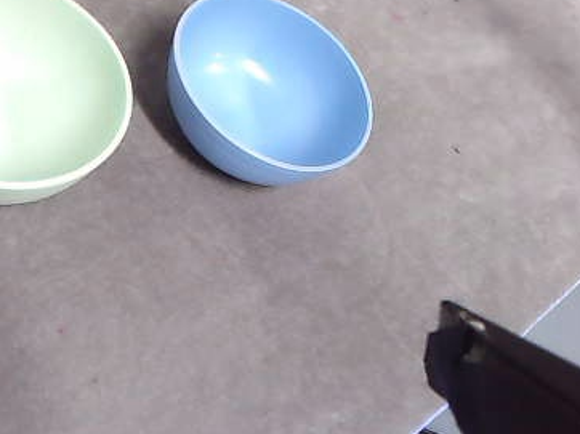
Q1. Hey, how wide's the blue bowl in m?
A1. roughly 0.129 m

